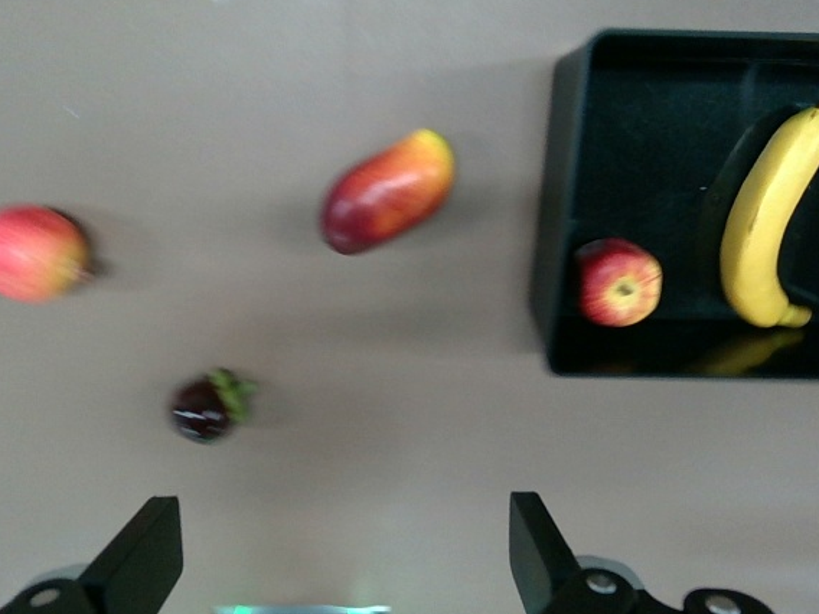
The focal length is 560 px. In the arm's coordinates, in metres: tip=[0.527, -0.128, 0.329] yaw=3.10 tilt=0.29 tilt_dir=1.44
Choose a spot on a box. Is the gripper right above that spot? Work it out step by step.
Box: pixel (662, 116)
Spot straight below the gripper: (378, 240)
Gap right in the image ≈ 0.229 m
Gap up in the image ≈ 0.087 m
Image right, in the arm's axes = (cos(yaw), sin(yaw)) = (cos(3.10), sin(3.10)) = (-0.999, 0.042)
Image up, in the arm's axes = (-sin(yaw), cos(yaw)) = (-0.042, -0.999)
Move = gap right × image right + gap up × image up = 0.229 × (-0.999, 0.042) + 0.087 × (-0.042, -0.999) = (-0.232, -0.077) m
Goal = tip + move = (0.527, -0.128) + (-0.232, -0.077) = (0.295, -0.205) m
Distance to move = √((-0.232)² + (-0.077)²) = 0.244 m
Lined up (within 0.02 m)? 0.244 ≥ 0.02, so no
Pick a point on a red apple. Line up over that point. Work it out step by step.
Red apple: pixel (620, 276)
Spot straight below the gripper: (378, 240)
Gap right in the image ≈ 0.185 m
Gap up in the image ≈ -0.026 m
Image right, in the arm's axes = (cos(yaw), sin(yaw)) = (cos(3.10), sin(3.10)) = (-0.999, 0.042)
Image up, in the arm's axes = (-sin(yaw), cos(yaw)) = (-0.042, -0.999)
Move = gap right × image right + gap up × image up = 0.185 × (-0.999, 0.042) + (-0.026) × (-0.042, -0.999) = (-0.184, 0.034) m
Goal = tip + move = (0.527, -0.128) + (-0.184, 0.034) = (0.343, -0.094) m
Distance to move = √((-0.184)² + 0.034²) = 0.187 m
Lined up before the move (within 0.02 m)? 0.187 ≥ 0.02, so no
